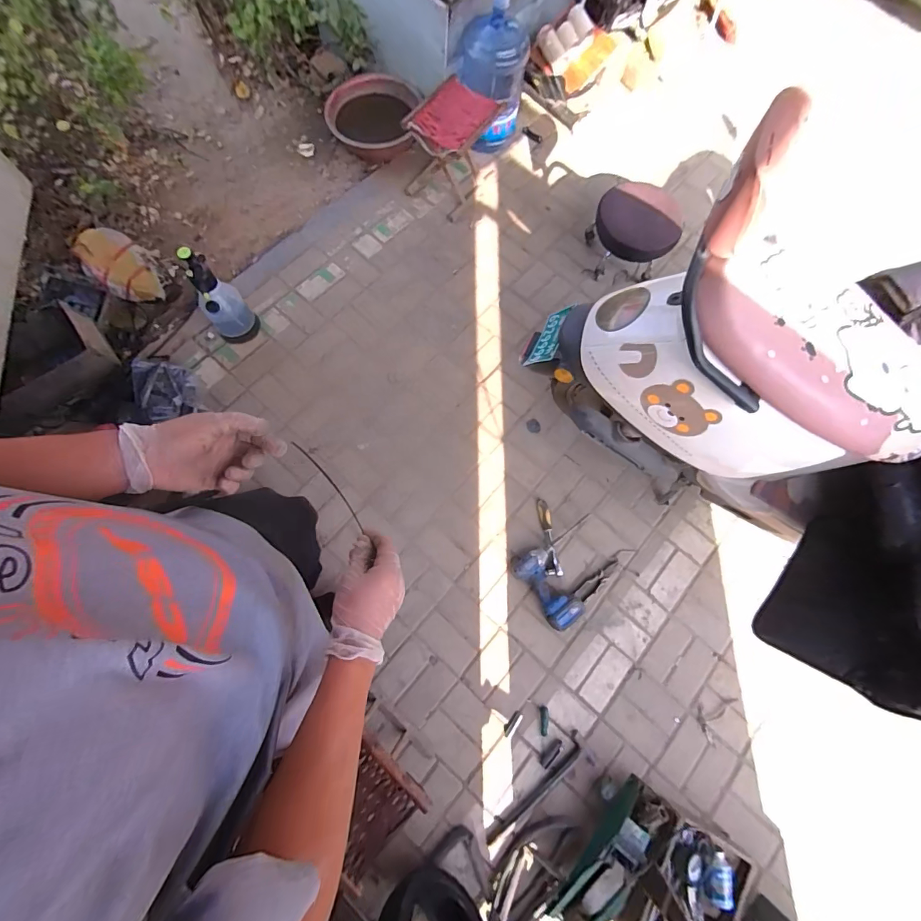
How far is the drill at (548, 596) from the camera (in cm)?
129.2
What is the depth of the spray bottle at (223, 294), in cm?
135.9
